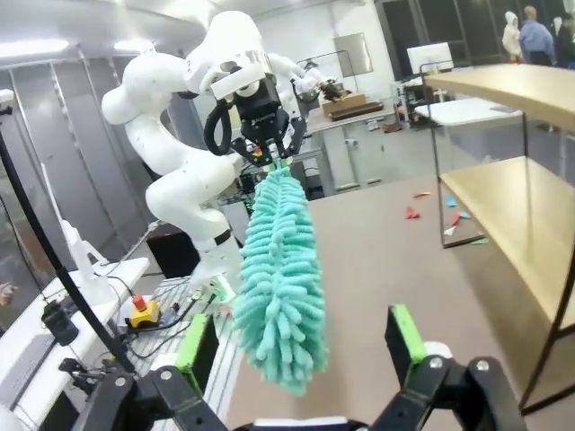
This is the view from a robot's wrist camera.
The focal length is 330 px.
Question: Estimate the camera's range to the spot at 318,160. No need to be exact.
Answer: about 2.3 metres

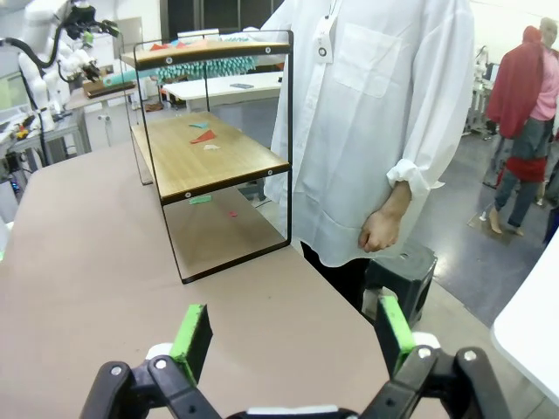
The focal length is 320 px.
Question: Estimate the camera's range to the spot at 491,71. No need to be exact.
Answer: about 3.4 metres

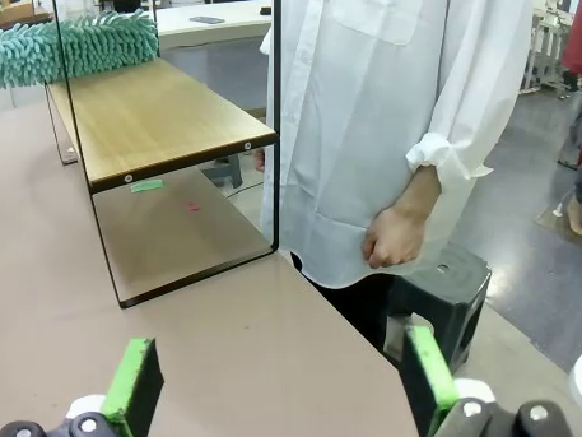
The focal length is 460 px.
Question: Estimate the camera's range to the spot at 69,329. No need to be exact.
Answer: about 0.4 metres

